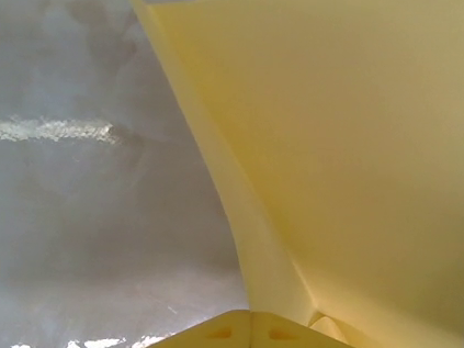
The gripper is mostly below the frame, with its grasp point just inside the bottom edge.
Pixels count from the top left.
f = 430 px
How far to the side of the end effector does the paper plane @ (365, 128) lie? 3.5 cm right
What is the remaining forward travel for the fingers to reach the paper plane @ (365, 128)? about 5.8 cm
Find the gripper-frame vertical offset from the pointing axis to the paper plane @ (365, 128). 2.6 cm up
